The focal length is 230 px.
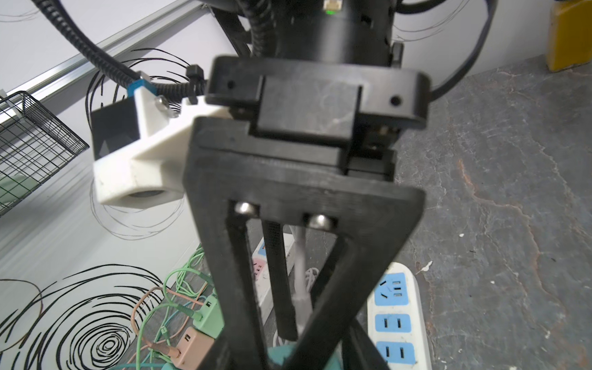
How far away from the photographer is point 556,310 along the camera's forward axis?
19.2cm

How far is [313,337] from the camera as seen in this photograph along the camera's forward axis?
0.217 ft

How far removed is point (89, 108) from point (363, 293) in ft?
2.112

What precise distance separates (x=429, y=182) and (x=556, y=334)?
7.98 inches

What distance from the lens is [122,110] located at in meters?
0.106

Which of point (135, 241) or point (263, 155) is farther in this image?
point (135, 241)

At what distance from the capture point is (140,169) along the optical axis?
0.103 m

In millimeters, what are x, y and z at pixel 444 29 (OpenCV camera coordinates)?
(307, -300, 489)

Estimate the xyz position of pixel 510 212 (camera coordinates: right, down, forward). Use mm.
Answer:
(245, 30, 262)

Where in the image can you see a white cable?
[300,266]

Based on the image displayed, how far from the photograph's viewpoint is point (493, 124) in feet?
1.175

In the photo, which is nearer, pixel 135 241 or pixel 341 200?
pixel 341 200

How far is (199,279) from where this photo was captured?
49.4 centimetres

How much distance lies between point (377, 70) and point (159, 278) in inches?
26.06

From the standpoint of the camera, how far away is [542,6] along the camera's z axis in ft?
1.333

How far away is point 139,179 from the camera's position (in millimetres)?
102

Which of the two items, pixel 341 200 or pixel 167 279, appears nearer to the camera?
pixel 341 200

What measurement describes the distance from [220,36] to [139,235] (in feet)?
1.893
